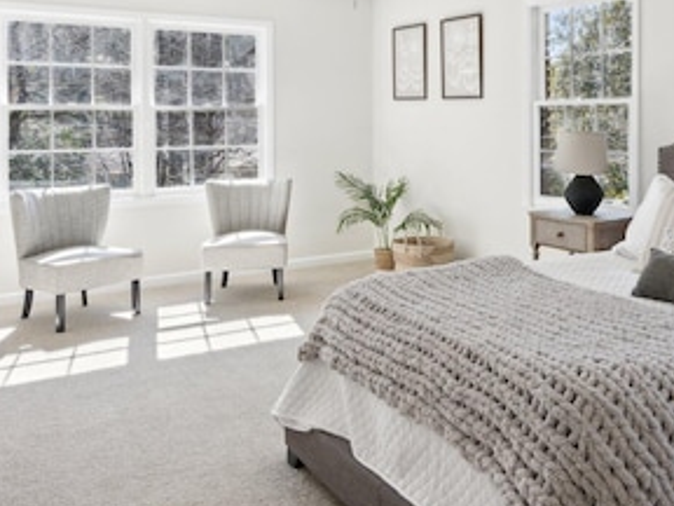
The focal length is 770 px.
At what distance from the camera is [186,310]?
5736 millimetres

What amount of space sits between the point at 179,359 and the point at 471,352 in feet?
9.08

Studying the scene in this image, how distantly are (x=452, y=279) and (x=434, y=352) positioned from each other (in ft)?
2.38

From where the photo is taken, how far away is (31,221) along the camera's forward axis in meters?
5.46

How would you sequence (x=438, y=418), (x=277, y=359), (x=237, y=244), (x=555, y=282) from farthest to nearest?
(x=237, y=244) → (x=277, y=359) → (x=555, y=282) → (x=438, y=418)

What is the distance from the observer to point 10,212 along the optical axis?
5.85 m

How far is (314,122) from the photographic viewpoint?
700cm

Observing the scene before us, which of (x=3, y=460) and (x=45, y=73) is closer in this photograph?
(x=3, y=460)

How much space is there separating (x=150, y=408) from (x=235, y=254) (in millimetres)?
2060

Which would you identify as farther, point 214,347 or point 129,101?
point 129,101

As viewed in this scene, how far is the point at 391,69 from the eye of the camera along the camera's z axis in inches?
270

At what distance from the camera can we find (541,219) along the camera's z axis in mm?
4460

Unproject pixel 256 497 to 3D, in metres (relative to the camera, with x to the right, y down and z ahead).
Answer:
(-0.26, 0.87, 2.97)

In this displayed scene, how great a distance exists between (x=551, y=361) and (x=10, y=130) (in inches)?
204

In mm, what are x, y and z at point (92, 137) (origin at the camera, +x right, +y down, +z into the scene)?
(-1832, -918, 6344)

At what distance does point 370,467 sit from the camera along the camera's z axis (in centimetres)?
254

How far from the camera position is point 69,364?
15.3 feet

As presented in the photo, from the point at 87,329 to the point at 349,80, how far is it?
315 centimetres

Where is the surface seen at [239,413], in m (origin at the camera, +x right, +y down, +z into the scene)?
(-0.42, 0.73, 3.80)

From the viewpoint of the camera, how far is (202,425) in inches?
145

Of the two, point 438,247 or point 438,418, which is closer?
point 438,418

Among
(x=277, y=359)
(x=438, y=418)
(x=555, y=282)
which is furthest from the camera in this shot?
(x=277, y=359)

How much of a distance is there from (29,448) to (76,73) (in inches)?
139
